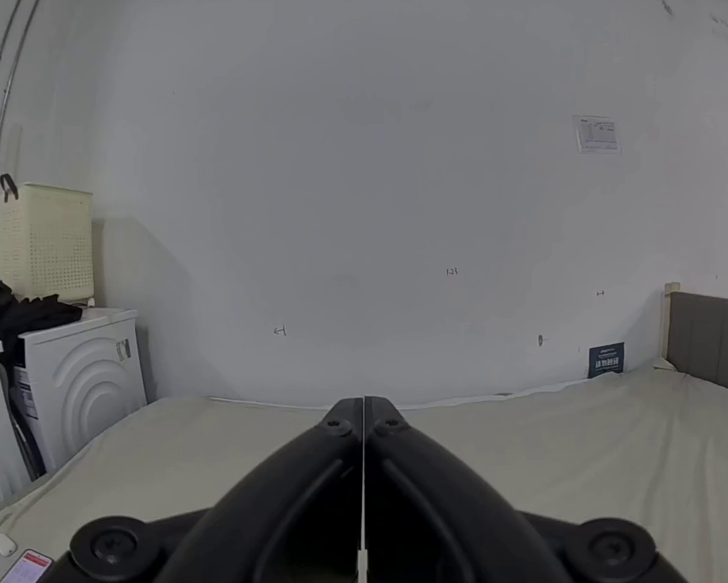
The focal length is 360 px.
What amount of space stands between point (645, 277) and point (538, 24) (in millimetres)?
1179

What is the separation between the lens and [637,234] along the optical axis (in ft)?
3.869

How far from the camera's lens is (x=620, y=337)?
1226 mm

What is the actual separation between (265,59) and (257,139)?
0.369m

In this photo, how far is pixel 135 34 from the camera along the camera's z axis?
1274 millimetres

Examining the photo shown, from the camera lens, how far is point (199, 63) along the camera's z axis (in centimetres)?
126.3

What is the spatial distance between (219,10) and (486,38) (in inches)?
48.91

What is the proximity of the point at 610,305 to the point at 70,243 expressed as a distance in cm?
220.7

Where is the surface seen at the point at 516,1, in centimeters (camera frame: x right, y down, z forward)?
(68.2, -124.3, 110.6)

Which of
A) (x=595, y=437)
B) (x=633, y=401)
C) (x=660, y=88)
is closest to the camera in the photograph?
(x=595, y=437)

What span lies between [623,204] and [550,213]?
35.7 cm

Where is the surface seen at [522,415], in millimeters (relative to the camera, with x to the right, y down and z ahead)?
(498, 406, 1030)

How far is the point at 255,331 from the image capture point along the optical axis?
134.7 centimetres

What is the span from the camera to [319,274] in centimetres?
130.1

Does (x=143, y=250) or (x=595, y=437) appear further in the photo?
(x=143, y=250)

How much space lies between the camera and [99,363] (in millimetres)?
1031

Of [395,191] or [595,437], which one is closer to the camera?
[595,437]

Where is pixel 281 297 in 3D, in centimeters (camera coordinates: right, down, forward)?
(-31.1, 2.6, 132.4)

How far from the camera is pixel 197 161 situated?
1.305 metres

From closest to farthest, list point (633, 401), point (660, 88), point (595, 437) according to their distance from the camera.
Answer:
point (595, 437) < point (633, 401) < point (660, 88)

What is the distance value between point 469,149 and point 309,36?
0.820 meters

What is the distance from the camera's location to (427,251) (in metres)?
1.260

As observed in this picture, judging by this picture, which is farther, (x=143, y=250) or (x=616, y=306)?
(x=143, y=250)
